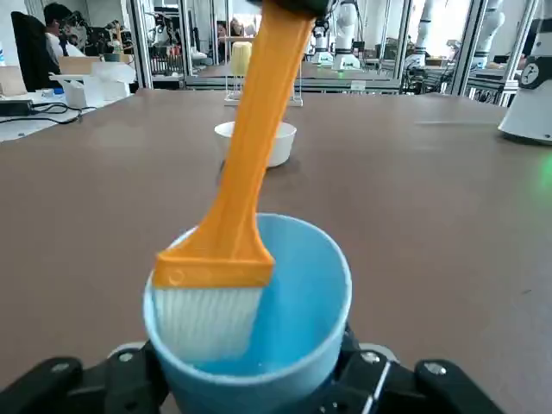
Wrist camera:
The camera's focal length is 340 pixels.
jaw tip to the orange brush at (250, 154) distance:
87 millimetres.
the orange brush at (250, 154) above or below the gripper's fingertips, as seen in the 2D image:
Above.
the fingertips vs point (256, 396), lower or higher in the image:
Higher.
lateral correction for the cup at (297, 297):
Right.
